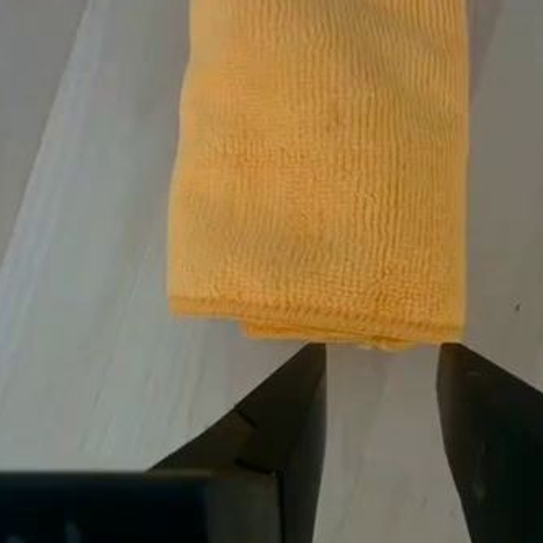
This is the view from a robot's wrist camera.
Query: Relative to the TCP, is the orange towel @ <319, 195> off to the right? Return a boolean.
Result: false
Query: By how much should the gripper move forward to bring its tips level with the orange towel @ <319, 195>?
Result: 0.046 m from the fingertips.
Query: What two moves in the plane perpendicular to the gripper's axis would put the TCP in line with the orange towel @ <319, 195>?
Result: You'd move 0.013 m left and 0.029 m up.
